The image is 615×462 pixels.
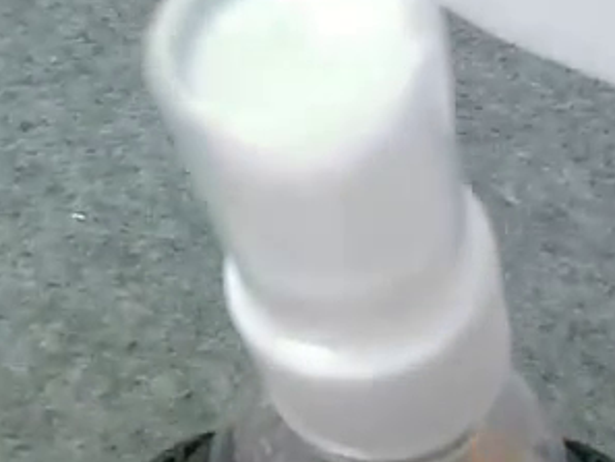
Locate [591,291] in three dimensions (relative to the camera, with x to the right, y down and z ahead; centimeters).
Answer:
(8.5, 1.8, 27.2)

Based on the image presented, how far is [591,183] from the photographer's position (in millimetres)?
296

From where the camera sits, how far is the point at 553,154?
0.306 meters

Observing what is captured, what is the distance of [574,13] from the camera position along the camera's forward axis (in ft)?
1.031

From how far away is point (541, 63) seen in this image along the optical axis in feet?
1.094

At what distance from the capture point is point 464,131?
0.315 metres

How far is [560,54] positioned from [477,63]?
0.098ft

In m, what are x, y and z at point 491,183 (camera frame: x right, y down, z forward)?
(0.060, -0.016, 0.301)

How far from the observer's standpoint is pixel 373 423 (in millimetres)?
95

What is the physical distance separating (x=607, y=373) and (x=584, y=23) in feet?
0.416

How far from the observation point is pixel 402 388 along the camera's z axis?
9.2cm

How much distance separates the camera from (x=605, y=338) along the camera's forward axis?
0.857ft

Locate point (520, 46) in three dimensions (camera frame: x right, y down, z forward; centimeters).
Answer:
(7.8, -6.8, 33.7)

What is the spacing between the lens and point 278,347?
0.301 feet
